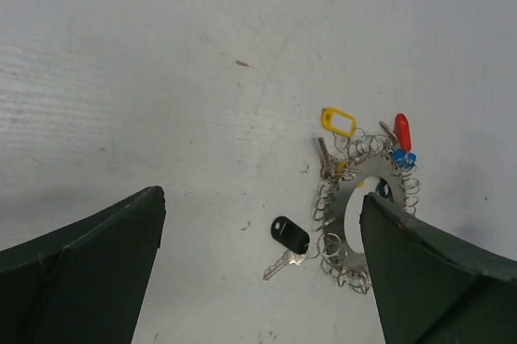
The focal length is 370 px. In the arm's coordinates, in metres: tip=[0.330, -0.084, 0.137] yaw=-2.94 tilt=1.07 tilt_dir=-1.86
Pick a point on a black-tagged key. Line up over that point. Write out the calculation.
Black-tagged key: pixel (288, 234)
Spot straight below the gripper: (146, 179)
Error right in the picture: about 0.125 m
Error up in the picture: about -0.053 m
Picture right, in the arm's axes = (cos(yaw), sin(yaw)) = (cos(-2.94), sin(-2.94)) = (-0.980, -0.200)
Picture up, in the arm's axes = (-sin(yaw), cos(yaw)) = (0.200, -0.980)
Move = error right * picture right + error up * picture up = 0.125 * (-0.980, -0.200) + (-0.053) * (0.200, -0.980) = (-0.133, 0.027) m
Target = tip + move = (0.330, -0.084) + (-0.133, 0.027) = (0.197, -0.057) m
Length of the move = sqrt((-0.133)^2 + 0.027^2) = 0.136 m
Already lined up (within 0.02 m)? 0.136 >= 0.02, so no
